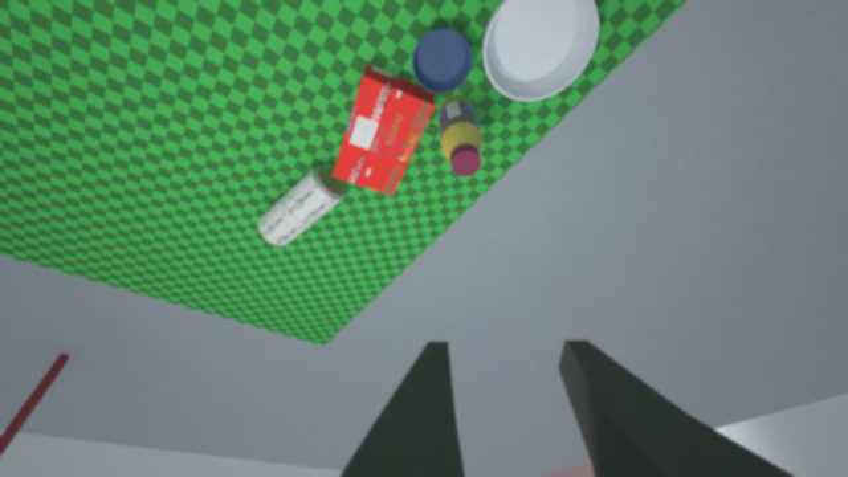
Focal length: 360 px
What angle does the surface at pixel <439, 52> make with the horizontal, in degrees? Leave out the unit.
0
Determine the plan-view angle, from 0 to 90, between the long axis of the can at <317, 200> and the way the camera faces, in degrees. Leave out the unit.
51
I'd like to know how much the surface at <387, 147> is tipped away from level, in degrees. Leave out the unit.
0
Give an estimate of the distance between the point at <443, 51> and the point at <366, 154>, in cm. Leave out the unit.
14
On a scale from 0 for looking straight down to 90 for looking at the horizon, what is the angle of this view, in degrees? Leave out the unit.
45
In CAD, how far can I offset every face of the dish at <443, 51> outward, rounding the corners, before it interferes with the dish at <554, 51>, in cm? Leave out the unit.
1
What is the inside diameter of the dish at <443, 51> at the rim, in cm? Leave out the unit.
6
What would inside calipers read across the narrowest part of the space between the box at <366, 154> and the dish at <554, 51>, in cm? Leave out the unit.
6
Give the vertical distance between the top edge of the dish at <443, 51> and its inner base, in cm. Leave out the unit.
2
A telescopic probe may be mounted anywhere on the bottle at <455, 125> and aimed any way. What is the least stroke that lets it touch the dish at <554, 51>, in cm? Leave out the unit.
3
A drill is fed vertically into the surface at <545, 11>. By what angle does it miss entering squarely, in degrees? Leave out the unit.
0
